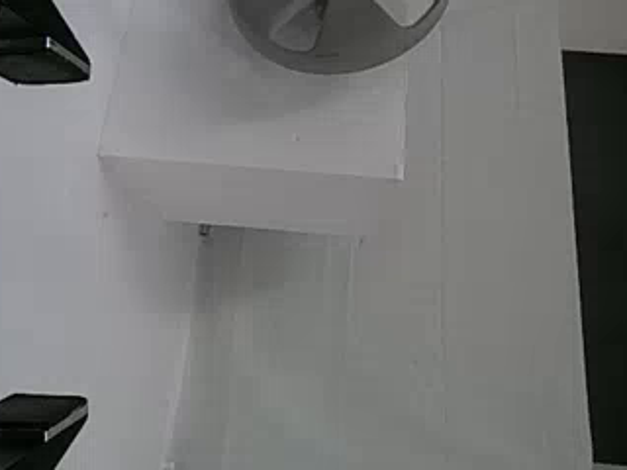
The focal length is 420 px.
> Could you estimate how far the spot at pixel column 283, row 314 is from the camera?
101.8 centimetres
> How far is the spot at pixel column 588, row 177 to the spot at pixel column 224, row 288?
108.7 centimetres
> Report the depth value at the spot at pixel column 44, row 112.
43.6 centimetres
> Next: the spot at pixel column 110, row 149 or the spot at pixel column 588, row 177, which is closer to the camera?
the spot at pixel column 110, row 149
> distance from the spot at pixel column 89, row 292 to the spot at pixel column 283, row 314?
53.3 centimetres
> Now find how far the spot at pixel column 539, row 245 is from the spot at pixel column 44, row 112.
109.8 centimetres
